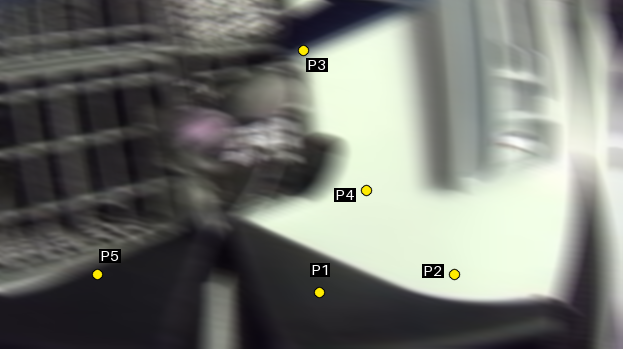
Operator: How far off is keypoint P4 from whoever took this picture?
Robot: Around 16 inches.
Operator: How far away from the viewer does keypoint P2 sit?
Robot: Depth: 20 inches.
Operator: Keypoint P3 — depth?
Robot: About 8 inches.
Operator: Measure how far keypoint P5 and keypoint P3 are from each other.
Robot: Somewhere around 6 inches.
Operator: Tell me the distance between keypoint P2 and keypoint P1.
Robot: Close to 19 inches.
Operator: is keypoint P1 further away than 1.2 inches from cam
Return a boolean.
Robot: true
